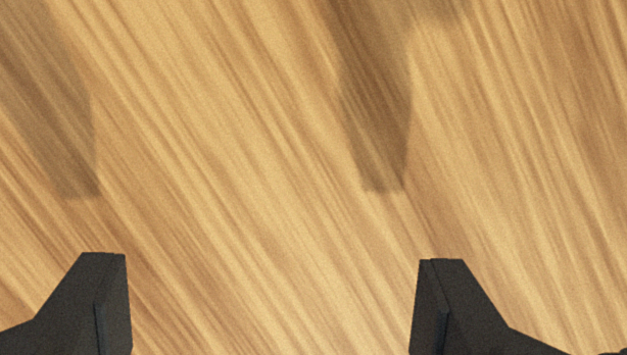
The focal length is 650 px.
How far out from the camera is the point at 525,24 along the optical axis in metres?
0.117

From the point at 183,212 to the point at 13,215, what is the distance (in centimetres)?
3.3

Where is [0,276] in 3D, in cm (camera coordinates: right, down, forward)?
(-6.4, 2.0, 13.0)

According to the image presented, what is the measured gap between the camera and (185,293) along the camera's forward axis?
0.134 metres

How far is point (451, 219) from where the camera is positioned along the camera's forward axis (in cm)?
13.2

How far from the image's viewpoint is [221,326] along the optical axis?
0.454 ft

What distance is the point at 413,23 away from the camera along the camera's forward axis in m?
0.115

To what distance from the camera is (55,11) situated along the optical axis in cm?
11.0

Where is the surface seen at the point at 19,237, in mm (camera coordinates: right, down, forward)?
(-58, 12, 126)

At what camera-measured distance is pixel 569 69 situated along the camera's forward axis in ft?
0.397

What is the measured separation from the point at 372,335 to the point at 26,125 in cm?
8.3

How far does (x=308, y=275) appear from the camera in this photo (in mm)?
135

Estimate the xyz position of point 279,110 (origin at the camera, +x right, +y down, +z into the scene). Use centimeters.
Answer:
(-0.6, -1.2, 12.0)

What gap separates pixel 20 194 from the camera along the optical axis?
123 mm
